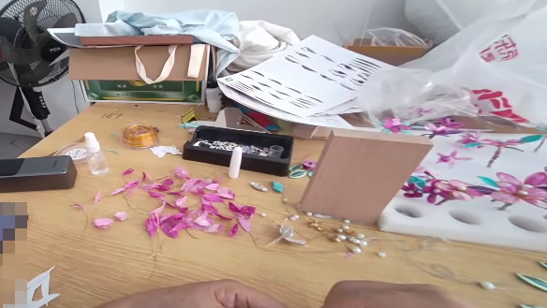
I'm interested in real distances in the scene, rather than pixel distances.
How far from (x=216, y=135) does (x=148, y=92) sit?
258 millimetres

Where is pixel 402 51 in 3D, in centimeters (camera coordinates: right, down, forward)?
(24.5, -29.0, 79.5)

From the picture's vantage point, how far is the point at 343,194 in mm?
407

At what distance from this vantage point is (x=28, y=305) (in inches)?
9.12

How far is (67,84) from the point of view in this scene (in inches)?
42.20

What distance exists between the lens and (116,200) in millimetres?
372

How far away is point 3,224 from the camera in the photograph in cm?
28.0

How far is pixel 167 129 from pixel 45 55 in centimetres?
60.1

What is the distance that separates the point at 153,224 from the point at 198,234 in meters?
0.057

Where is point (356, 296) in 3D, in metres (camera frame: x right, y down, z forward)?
(0.043, 0.112, 0.222)

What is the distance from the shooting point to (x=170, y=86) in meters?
0.647

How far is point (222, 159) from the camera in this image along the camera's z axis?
1.637 feet

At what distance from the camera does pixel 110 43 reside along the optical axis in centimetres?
49.9

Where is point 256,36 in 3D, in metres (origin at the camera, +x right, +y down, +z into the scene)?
(-0.033, -0.357, 0.717)

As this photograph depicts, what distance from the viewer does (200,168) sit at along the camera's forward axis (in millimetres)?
475
